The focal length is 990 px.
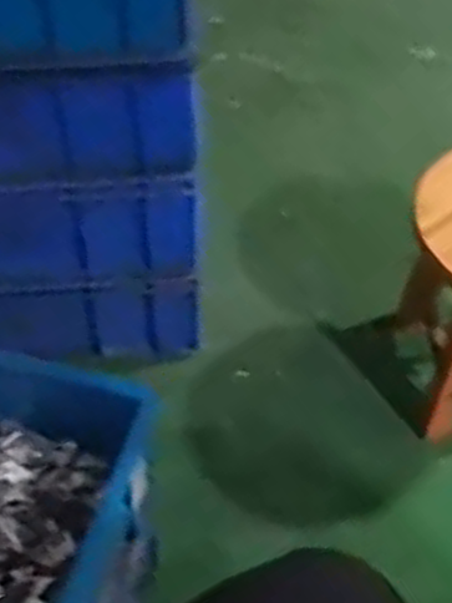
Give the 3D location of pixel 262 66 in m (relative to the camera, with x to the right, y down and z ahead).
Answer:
(0.057, -0.365, 1.550)

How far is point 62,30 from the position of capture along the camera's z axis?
33.88 inches

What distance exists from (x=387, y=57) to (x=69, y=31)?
2.484ft

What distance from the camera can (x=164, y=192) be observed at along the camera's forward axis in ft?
3.252

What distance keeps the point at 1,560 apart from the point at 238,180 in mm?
978

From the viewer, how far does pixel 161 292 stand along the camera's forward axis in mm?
1089

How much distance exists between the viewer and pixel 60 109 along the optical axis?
917mm

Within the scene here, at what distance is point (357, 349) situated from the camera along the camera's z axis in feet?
4.003

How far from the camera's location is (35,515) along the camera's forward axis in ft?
2.683

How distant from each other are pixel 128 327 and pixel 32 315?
0.108 metres

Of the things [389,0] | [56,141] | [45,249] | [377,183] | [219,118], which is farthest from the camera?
[219,118]

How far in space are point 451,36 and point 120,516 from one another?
3.251 feet

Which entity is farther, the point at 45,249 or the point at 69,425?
the point at 45,249

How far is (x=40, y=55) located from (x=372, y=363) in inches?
21.92

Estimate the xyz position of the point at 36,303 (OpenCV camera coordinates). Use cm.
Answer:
(-21.0, 0.2, 110.6)

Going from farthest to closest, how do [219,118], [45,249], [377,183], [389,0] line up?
[219,118] → [389,0] → [377,183] → [45,249]

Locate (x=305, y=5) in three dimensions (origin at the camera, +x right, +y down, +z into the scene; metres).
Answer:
(0.117, -0.434, 1.462)

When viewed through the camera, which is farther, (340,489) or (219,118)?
(219,118)

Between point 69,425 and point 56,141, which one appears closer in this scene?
point 69,425

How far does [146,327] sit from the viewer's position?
44.31 inches

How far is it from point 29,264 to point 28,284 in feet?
0.094

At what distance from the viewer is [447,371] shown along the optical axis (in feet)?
3.442

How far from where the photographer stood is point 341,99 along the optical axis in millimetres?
1547
